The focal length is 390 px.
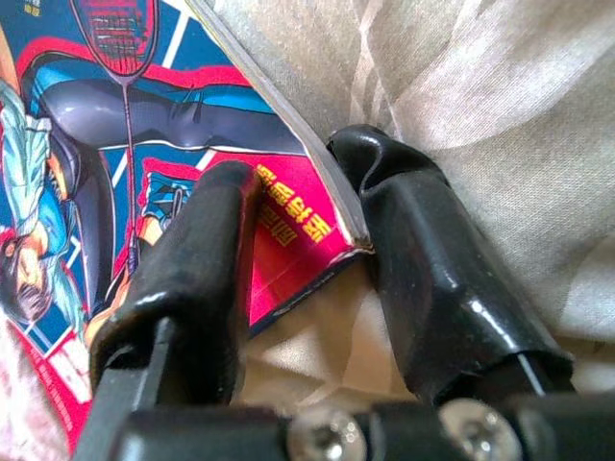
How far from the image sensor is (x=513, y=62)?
69mm

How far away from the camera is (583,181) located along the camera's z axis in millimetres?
67

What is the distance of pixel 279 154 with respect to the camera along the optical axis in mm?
97

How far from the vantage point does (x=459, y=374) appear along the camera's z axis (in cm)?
6.1

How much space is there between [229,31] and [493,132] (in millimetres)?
72

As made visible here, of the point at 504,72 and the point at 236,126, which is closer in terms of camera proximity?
the point at 504,72

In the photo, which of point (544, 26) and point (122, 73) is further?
point (122, 73)

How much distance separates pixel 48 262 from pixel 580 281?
21.2 centimetres

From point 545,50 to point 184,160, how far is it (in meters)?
0.10

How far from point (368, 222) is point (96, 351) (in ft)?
0.20

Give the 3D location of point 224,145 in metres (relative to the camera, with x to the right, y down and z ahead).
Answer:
(-0.022, -0.023, 0.107)

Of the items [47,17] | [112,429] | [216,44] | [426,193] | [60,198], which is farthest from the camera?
[60,198]

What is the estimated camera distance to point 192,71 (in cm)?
10.8

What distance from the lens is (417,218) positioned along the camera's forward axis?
2.98 inches

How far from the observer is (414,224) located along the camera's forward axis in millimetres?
75

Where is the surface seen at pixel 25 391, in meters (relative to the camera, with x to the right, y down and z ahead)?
(-0.160, 0.095, 0.220)

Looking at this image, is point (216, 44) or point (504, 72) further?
point (216, 44)

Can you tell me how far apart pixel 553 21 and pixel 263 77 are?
2.53 inches

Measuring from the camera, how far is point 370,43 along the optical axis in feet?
0.28

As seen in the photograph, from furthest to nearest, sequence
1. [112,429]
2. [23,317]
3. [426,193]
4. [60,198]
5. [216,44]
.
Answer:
[23,317] > [60,198] > [216,44] > [426,193] > [112,429]

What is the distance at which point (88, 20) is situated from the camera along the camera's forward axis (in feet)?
0.41

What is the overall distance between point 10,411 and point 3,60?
0.19 meters

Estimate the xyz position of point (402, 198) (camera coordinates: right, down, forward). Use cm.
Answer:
(2.1, -0.6, 8.2)
